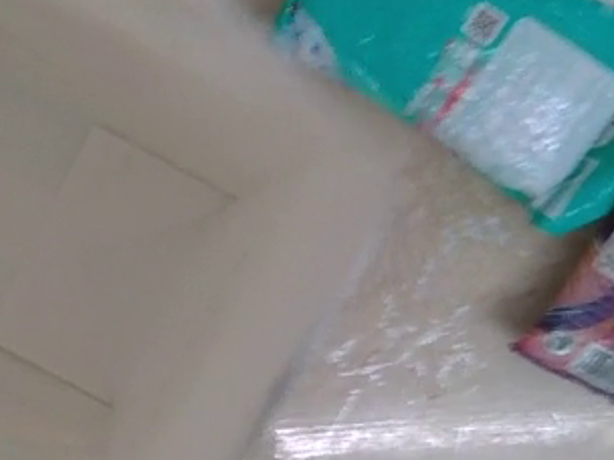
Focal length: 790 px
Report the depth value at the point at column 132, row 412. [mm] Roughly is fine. 367 mm
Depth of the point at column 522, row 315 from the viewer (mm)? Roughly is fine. 374 mm
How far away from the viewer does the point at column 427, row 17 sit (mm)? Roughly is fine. 312 mm
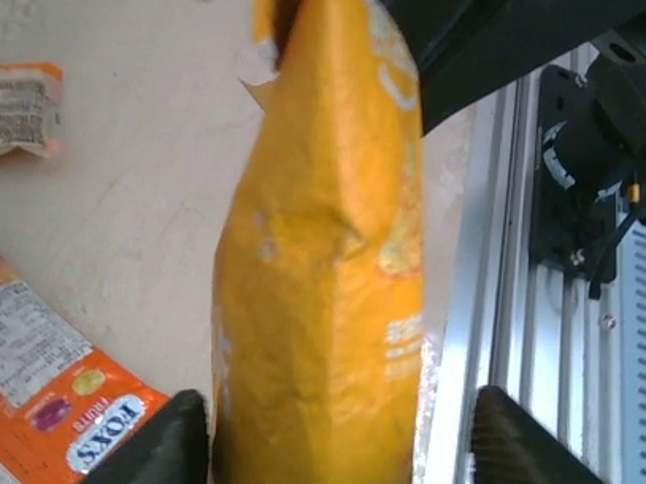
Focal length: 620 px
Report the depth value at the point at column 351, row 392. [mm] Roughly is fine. 73 mm
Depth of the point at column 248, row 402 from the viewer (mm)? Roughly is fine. 81 mm
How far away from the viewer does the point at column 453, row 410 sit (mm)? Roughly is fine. 397 mm
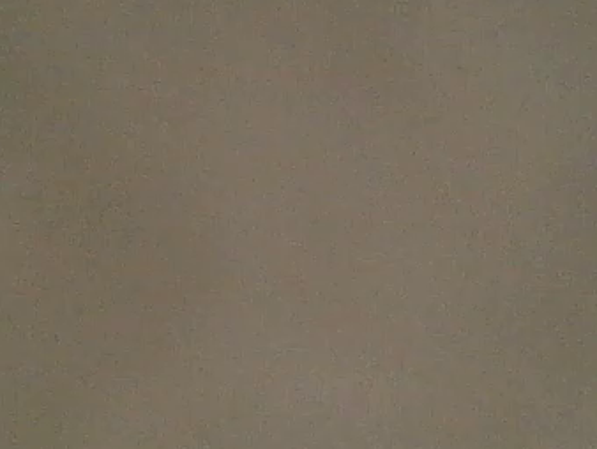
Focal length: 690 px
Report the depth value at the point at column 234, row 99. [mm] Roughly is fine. 89 mm
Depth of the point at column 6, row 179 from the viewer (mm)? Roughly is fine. 88 mm
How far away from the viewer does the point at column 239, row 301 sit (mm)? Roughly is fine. 95 mm
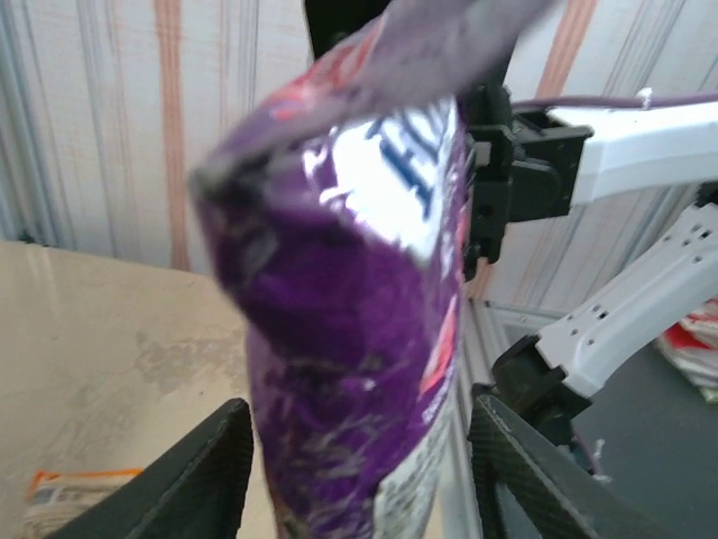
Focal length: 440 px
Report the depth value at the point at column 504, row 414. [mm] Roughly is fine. 88 mm
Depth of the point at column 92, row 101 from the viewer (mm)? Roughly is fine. 641 mm
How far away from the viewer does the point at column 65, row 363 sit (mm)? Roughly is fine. 515 mm
